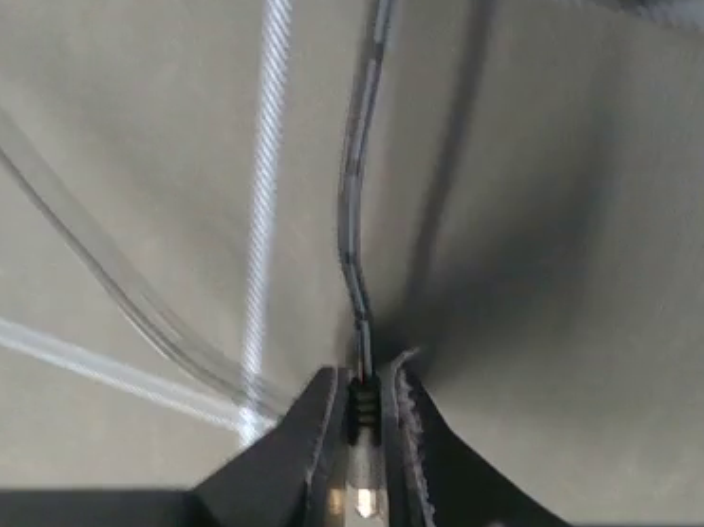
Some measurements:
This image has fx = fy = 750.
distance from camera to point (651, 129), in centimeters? 11.4 centimeters.
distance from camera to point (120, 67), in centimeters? 14.4 centimeters.
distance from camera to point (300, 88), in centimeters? 13.2 centimeters.
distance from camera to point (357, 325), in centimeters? 14.9 centimeters.
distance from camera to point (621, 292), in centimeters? 12.7 centimeters.
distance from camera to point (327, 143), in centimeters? 13.5 centimeters.
